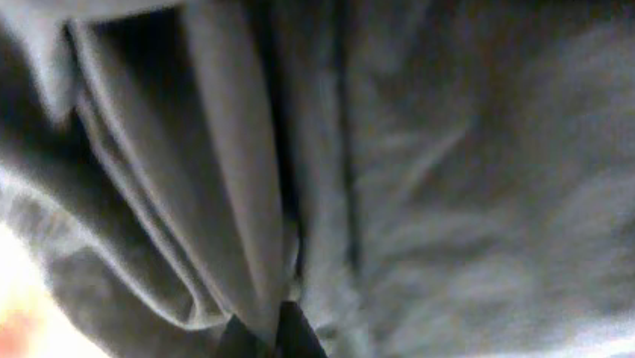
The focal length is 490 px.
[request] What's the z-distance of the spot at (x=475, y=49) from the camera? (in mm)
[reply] 128 mm.
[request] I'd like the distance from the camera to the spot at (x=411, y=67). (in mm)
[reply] 132 mm from the camera.
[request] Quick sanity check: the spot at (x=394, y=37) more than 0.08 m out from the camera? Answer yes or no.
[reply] yes
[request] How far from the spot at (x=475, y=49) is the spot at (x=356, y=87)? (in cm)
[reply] roughly 3.1 cm
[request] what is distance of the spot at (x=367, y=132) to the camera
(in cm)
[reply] Looks like 14.3 cm.
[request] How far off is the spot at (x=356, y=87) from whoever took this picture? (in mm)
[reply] Somewhere near 136 mm.
